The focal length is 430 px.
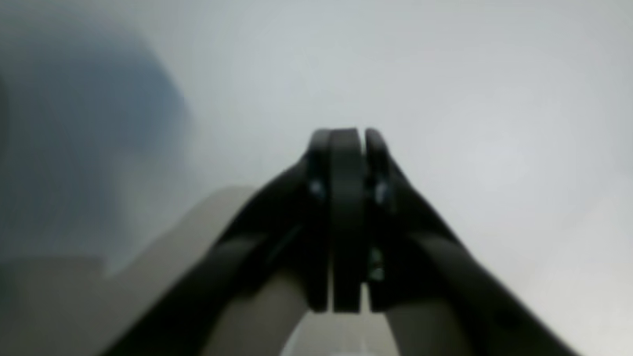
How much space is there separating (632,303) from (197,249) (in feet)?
0.61

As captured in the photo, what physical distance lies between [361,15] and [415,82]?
40 millimetres

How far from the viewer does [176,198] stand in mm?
190

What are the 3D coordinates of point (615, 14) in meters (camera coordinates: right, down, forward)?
(0.138, -0.076, 0.188)

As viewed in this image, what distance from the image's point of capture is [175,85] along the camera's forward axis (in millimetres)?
196

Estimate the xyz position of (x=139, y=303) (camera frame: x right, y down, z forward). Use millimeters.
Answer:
(-75, 54, 186)

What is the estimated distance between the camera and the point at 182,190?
0.624ft

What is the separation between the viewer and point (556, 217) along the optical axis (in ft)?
0.59

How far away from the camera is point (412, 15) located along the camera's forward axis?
193 mm

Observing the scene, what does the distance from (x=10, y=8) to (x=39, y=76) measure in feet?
0.12

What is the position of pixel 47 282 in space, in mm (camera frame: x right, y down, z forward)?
(-115, 45, 189)

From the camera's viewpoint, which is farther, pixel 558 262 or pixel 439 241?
pixel 558 262

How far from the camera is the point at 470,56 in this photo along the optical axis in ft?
0.62

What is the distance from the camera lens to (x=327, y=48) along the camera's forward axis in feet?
0.64

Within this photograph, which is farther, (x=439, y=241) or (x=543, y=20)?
(x=543, y=20)

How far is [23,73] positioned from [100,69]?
3.4cm

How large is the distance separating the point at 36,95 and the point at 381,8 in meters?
0.16

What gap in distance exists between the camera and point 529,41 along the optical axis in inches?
7.44

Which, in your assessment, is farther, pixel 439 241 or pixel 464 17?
pixel 464 17

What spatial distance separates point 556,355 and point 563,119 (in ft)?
0.52

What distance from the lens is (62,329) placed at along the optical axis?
0.19 meters
